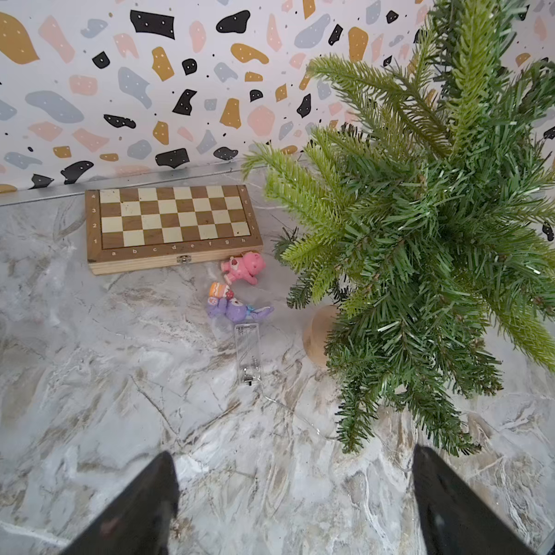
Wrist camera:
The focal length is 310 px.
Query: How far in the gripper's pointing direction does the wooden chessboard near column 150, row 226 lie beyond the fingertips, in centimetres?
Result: about 37.8 centimetres
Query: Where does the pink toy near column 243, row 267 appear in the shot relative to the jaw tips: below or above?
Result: above
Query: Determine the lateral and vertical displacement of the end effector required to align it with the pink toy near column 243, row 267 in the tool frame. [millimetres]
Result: left: 83 millimetres, down: 97 millimetres
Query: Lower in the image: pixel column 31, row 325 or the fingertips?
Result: the fingertips
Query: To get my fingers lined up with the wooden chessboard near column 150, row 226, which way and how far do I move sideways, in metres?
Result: left: 0.213 metres
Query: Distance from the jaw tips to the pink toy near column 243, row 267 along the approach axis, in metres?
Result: about 0.371 metres
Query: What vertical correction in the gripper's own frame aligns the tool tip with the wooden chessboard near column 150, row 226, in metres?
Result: down: 0.040 metres
